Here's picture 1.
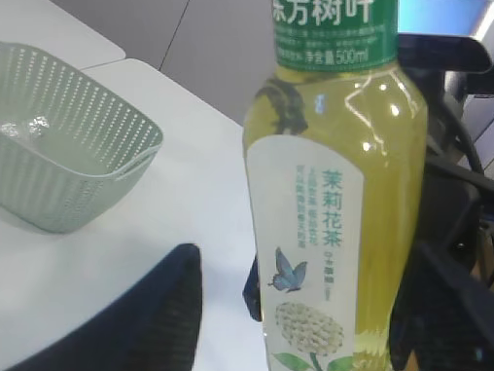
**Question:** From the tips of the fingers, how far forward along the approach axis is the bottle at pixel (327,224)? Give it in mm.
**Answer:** 53 mm

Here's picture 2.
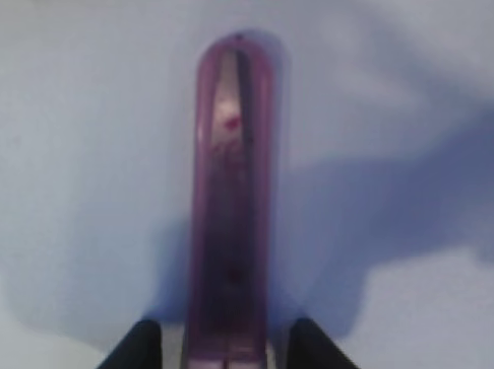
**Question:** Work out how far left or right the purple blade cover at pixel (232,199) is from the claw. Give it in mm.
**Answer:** right by 1 mm

